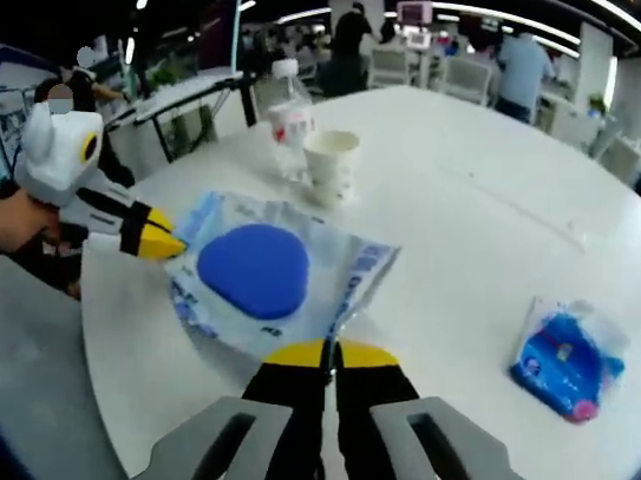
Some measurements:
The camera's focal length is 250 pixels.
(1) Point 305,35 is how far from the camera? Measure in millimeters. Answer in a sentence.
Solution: The range from the camera to point 305,35 is 3092 millimeters.
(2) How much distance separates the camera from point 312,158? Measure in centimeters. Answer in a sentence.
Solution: Seen from the camera, point 312,158 lies at a depth of 26.7 centimeters.
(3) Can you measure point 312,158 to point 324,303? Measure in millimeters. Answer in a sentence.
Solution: Measured in 3D, the distance from point 312,158 to point 324,303 is 172 millimeters.
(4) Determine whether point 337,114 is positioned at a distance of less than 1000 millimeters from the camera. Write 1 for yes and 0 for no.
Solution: 1
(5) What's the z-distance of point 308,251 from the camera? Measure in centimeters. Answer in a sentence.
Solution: From the viewpoint of this photo, point 308,251 is 18.9 centimeters away.
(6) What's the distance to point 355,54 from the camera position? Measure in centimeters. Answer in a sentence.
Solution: From the lens, point 355,54 is about 268.5 centimeters away.
